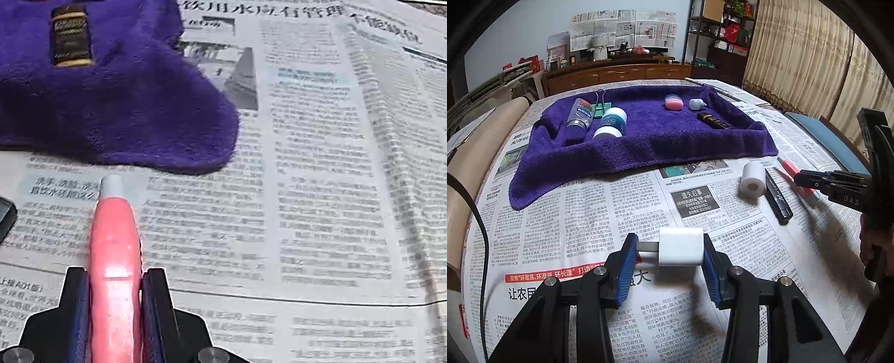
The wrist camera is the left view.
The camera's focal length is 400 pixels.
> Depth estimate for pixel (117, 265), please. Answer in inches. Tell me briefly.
The camera sees pixel (117, 265) at a depth of 4.5 inches.
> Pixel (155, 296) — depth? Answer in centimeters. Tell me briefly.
Pixel (155, 296) has a depth from the camera of 9.9 centimeters.
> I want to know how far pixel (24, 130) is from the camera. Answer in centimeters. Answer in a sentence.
Seen from the camera, pixel (24, 130) lies at a depth of 16.0 centimeters.
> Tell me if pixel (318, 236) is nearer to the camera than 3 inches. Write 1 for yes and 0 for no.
0
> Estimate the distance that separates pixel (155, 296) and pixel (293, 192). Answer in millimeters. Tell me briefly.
Pixel (155, 296) and pixel (293, 192) are 90 millimeters apart.
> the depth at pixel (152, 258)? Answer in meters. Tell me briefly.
The distance from the camera to pixel (152, 258) is 0.144 meters.
